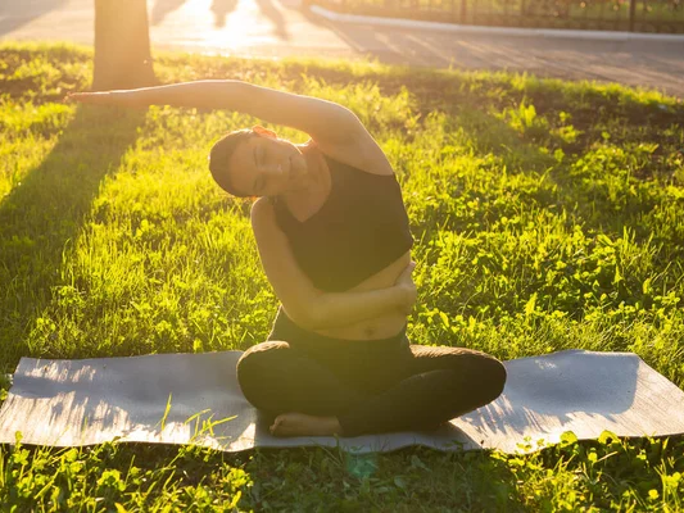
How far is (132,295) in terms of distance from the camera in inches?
197

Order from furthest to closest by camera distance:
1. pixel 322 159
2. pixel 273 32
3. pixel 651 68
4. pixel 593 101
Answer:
1. pixel 273 32
2. pixel 651 68
3. pixel 593 101
4. pixel 322 159

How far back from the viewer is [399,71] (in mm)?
11498

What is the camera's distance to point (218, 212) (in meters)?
6.39

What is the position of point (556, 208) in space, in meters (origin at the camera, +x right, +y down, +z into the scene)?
(1.61, -0.36, 6.49)

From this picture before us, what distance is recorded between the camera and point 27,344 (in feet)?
14.5

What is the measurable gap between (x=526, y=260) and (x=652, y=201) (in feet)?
5.31

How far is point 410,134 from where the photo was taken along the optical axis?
8545 millimetres

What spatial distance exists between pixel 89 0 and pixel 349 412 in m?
24.3

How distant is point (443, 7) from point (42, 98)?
12.6 metres

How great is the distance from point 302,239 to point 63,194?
3577 millimetres

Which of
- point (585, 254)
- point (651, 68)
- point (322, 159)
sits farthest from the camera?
point (651, 68)

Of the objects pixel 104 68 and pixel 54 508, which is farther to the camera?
pixel 104 68

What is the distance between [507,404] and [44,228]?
3.51 meters

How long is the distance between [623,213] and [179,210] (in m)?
3.27

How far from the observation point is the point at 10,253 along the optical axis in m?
5.45

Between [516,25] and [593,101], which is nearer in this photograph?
[593,101]

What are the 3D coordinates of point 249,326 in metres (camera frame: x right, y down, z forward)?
(-0.51, 0.38, 4.74)

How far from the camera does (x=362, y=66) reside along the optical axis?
470 inches

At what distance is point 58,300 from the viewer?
15.9ft

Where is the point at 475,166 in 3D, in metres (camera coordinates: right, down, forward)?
(1.13, -0.77, 7.34)

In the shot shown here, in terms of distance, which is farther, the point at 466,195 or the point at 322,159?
the point at 466,195

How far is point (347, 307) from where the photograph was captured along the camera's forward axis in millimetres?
3584
